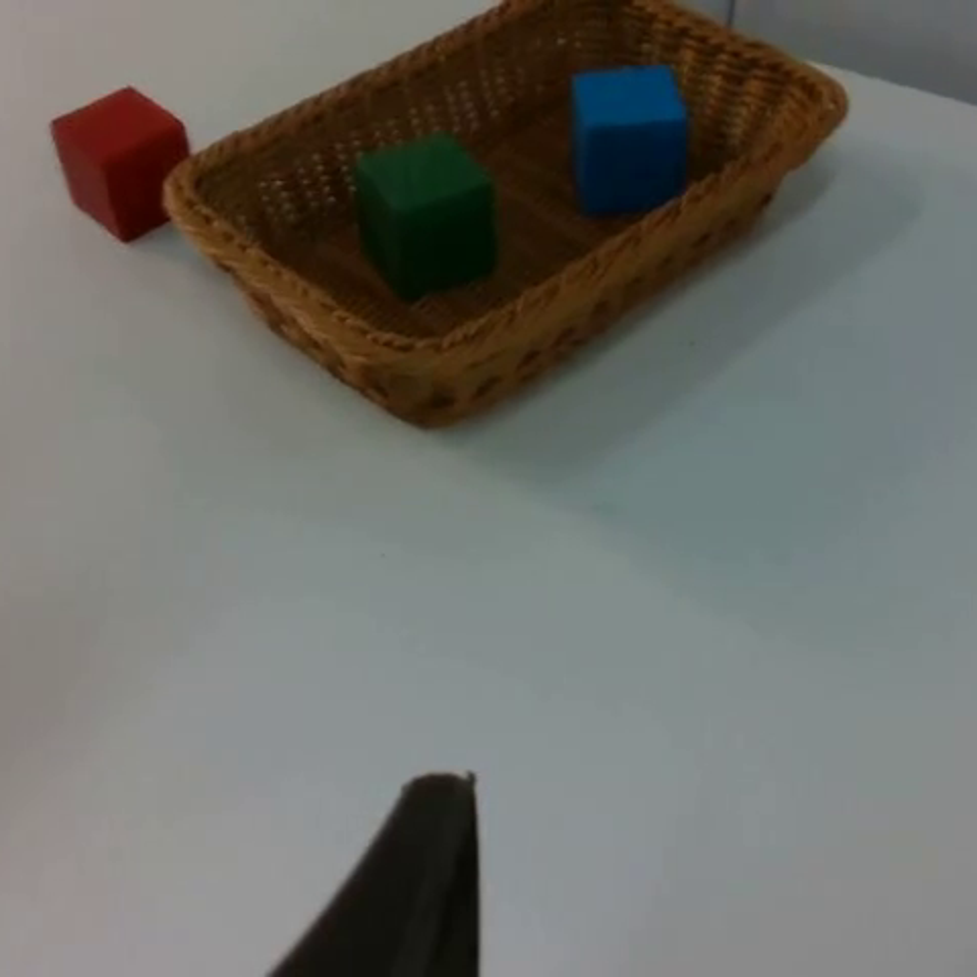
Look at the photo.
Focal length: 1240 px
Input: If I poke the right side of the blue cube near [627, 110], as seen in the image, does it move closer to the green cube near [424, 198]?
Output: yes
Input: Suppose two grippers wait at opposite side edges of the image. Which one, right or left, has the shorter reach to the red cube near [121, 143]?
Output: left
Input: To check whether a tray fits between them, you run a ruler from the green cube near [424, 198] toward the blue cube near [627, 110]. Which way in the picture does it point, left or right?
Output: right
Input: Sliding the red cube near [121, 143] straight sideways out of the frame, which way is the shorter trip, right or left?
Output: left
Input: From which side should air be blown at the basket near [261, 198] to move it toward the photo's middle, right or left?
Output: left
